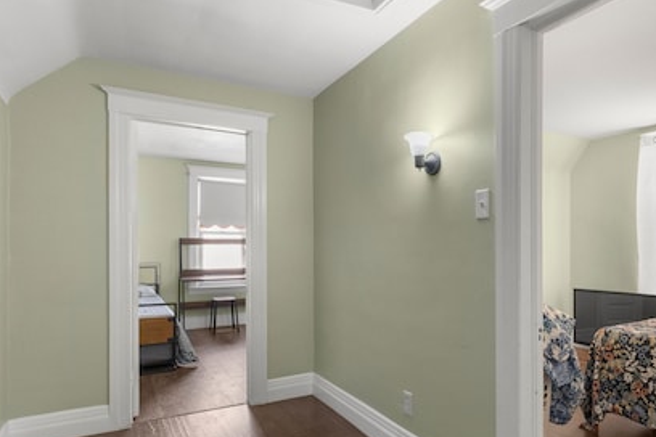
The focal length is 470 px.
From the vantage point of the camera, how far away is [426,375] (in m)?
2.37

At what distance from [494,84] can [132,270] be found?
8.53 ft

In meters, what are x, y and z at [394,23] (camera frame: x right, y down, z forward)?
(0.37, -1.04, 2.63)

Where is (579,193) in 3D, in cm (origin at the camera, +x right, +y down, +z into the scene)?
(301, -30, 540)

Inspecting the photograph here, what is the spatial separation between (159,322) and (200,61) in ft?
8.51

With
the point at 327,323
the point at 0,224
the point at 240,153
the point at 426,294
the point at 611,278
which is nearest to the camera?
the point at 426,294

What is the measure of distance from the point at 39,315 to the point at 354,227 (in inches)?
79.9

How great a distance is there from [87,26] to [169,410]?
101 inches

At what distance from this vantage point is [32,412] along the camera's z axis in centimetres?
306

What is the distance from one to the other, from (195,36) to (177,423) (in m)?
2.48

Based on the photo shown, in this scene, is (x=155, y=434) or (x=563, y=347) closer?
(x=563, y=347)

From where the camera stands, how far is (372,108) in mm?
3035

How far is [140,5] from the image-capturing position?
259 cm

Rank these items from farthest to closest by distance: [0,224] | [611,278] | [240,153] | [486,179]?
1. [240,153]
2. [611,278]
3. [0,224]
4. [486,179]

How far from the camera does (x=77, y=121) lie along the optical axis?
10.8ft

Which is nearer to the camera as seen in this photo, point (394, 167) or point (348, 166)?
point (394, 167)

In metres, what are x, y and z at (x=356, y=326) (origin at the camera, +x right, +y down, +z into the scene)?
(0.20, 0.74, 3.16)

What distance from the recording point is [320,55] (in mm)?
3096

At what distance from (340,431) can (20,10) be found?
2.75 m

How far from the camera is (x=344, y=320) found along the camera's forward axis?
3331mm

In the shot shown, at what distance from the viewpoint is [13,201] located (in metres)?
3.11

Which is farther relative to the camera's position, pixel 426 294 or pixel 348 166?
pixel 348 166

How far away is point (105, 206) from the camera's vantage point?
10.9ft
